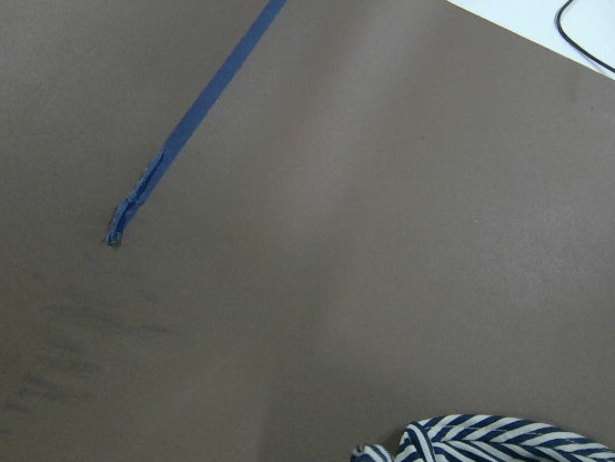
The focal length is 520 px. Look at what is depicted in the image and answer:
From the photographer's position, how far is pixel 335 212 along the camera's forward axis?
0.279 meters

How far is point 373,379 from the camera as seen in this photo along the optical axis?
0.811 ft

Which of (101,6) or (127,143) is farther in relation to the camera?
(101,6)

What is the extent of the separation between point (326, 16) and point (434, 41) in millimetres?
73

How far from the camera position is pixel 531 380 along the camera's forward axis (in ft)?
0.847

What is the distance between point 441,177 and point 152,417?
0.645ft

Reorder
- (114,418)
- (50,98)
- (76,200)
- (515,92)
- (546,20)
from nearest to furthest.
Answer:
(114,418) < (76,200) < (50,98) < (515,92) < (546,20)

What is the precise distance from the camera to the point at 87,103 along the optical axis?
0.284 metres

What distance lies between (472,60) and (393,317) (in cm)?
18.6

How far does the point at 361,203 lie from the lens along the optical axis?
0.930 ft

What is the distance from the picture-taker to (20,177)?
0.262 m

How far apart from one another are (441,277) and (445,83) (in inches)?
5.15

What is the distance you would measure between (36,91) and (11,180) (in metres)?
0.055

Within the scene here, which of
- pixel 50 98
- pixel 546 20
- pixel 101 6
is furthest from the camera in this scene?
pixel 546 20

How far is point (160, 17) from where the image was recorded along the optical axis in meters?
0.314

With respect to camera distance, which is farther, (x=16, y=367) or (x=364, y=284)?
(x=364, y=284)

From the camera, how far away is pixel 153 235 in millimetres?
260

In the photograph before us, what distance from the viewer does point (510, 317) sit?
270 millimetres

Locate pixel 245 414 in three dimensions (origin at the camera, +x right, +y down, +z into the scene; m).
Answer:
(-0.028, 0.082, 0.233)

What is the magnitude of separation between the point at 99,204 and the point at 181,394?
0.103 meters

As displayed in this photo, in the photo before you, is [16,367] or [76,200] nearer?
[16,367]

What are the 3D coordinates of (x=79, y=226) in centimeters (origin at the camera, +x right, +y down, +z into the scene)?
(-11.2, -0.2, 25.6)

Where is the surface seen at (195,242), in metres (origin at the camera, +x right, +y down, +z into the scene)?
(-0.056, 0.006, 0.261)
